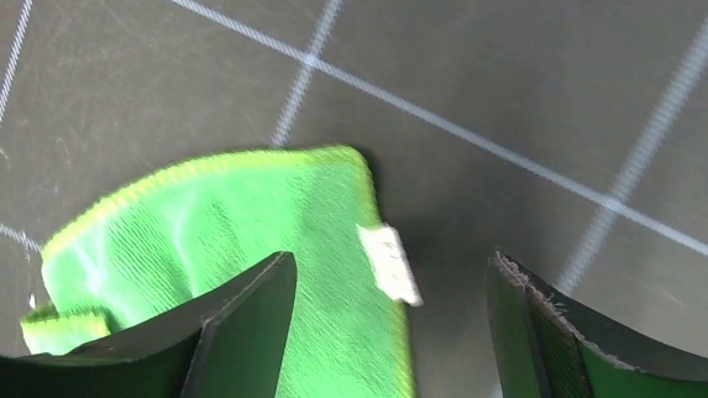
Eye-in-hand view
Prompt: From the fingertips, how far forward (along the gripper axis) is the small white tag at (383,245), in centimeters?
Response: 0.7 cm

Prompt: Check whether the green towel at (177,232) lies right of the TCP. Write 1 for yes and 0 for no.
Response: 0

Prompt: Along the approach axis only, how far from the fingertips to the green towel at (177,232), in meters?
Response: 0.019 m

